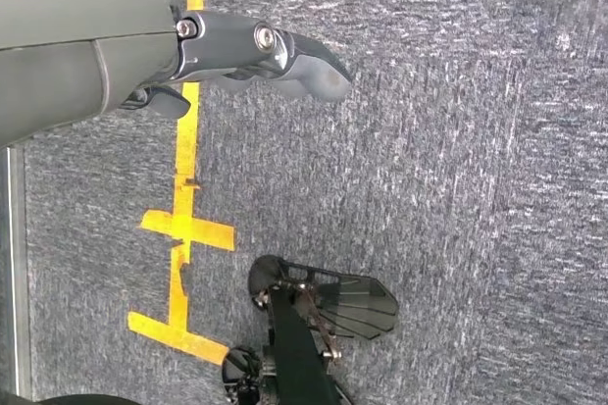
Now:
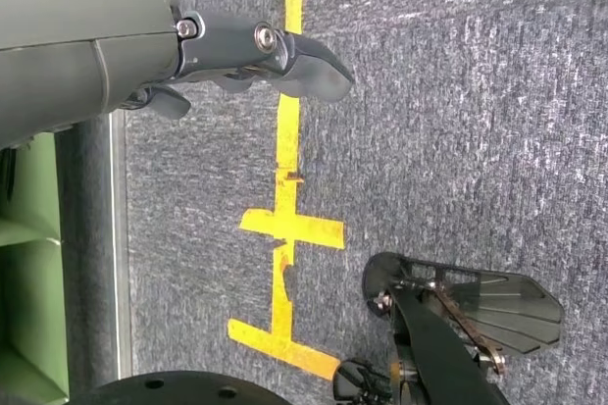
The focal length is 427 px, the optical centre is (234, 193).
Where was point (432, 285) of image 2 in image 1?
[302, 286]
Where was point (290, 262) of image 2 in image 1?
[186, 260]
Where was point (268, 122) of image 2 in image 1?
[168, 129]
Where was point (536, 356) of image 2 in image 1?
[379, 341]
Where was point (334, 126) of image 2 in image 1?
[228, 140]
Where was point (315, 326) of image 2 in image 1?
[207, 318]
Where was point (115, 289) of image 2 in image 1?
[12, 283]
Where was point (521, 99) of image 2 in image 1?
[376, 134]
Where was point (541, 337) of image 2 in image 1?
[382, 326]
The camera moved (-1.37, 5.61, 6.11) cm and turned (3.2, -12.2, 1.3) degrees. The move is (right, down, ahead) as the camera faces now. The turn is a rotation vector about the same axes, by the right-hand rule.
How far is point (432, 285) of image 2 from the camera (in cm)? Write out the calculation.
Same point in image 1: (302, 286)
Lens distortion: small
Corrected for the turn = (302, 286) rotated by (-3.2, 12.2, -1.3) degrees = (404, 315)
Parallax in y = 315 - 285 = 30 px
Pixels from centre = 315 - 193 = 122 px
Depth = (focal length * move down - pixels from centre * move ahead) / parallax = (427 * 5.61 - 122 * 6.11) / 30 = (2395.47 - 745.42) / 30 = 1650.05 / 30 = 55.0 cm
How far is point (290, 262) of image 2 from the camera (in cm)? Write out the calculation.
Same point in image 1: (186, 260)
Lens distortion: small
Corrected for the turn = (186, 260) rotated by (-3.2, 12.2, -1.3) degrees = (279, 285)
Parallax in y = 285 - 262 = 23 px
Pixels from centre = 285 - 193 = 92 px
Depth = (focal length * move down - pixels from centre * move ahead) / parallax = (427 * 5.61 - 92 * 6.11) / 23 = (2395.47 - 562.12) / 23 = 1833.35 / 23 = 79.7 cm
